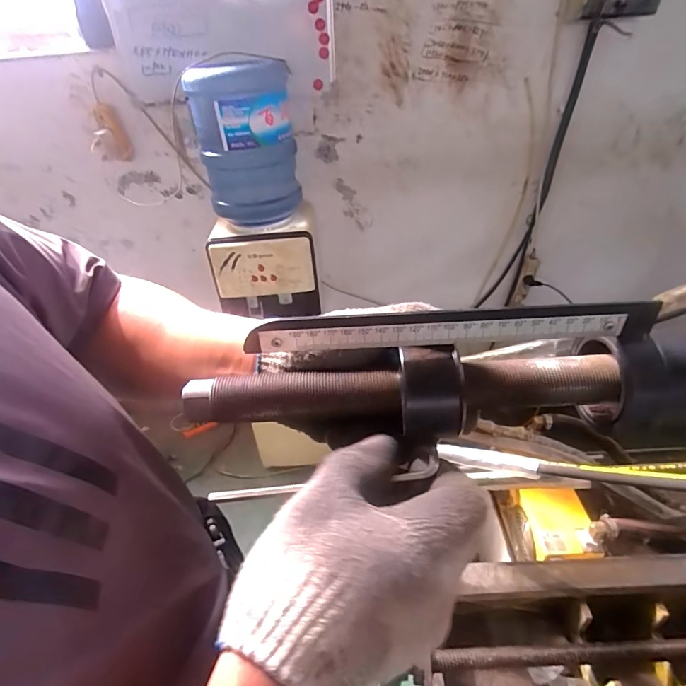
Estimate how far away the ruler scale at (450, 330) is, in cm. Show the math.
Opposite edges: (249, 335), (655, 319)
True span ≈ 23.5 cm
Span in the image = √((655 - 249)² + (335 - 319)²) = 406 px
Focal length ≈ 430 px
Depth = focal length · true span / span in the image = 430 · 23.5 / 406 = 24.9 cm
